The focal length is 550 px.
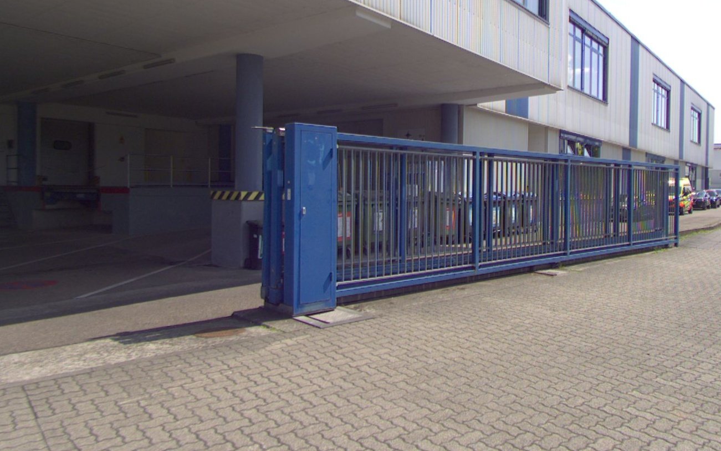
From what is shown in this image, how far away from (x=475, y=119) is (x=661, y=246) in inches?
285

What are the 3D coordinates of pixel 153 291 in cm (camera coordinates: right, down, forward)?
(-304, 92, 839)

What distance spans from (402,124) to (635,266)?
10.7m

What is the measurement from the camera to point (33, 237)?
1656cm

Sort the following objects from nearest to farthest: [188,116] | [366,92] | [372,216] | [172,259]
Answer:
[372,216], [172,259], [366,92], [188,116]

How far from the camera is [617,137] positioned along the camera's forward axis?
2953cm

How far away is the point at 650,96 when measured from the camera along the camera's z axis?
1385 inches

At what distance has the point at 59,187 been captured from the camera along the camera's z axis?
20.1m

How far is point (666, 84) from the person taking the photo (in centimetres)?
3893

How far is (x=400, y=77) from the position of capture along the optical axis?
14789 millimetres

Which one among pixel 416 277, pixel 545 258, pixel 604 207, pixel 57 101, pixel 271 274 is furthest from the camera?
pixel 57 101

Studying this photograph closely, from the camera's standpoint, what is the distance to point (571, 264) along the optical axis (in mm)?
10219

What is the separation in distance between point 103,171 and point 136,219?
7.06 m

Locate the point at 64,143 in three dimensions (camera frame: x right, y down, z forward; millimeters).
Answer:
(-11729, -3147, 22428)

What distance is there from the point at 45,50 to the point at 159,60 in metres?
2.40

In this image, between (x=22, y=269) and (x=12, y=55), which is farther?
(x=12, y=55)

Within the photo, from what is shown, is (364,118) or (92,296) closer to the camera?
(92,296)

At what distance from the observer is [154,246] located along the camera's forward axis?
14824 millimetres

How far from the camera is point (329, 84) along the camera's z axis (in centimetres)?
1597

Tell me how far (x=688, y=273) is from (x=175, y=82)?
1389 cm

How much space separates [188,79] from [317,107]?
597 centimetres

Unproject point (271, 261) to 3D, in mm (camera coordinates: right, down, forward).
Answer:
(-1018, 393, 6484)

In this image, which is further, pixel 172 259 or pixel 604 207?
pixel 172 259
